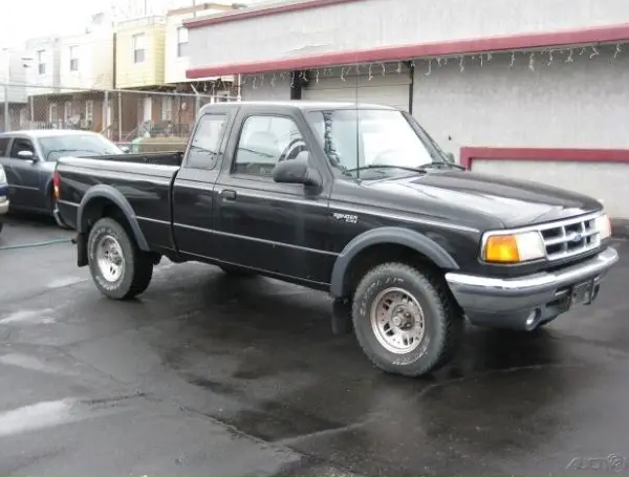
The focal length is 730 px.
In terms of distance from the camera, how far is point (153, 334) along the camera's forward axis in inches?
250

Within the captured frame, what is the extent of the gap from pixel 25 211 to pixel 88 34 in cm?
2892

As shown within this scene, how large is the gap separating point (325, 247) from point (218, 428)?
1786 mm

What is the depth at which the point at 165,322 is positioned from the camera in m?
6.76

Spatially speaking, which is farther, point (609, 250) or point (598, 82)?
point (598, 82)

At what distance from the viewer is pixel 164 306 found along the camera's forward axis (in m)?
7.32

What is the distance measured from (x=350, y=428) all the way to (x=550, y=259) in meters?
1.85

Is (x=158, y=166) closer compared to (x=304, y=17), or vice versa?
(x=158, y=166)

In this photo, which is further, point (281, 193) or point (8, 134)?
point (8, 134)

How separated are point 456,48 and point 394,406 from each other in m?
9.17

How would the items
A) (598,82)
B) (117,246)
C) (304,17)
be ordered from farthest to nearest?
(304,17), (598,82), (117,246)

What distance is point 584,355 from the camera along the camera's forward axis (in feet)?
18.9

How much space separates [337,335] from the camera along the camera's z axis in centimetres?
634

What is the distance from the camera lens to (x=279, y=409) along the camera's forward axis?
4.72 metres

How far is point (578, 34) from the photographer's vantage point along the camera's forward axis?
1115 cm

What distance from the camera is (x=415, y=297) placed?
5.17 meters

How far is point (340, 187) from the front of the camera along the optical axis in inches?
221

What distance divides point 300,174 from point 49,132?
9411 mm

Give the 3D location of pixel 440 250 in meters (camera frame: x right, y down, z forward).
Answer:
(0.88, 0.08, 5.02)

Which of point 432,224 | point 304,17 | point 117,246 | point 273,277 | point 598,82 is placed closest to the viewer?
point 432,224

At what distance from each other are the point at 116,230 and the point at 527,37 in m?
7.68

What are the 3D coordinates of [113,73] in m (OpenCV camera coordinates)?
(-10.69, -8.76, 38.54)

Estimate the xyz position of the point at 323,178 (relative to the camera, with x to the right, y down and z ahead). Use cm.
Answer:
(7, -47, 570)
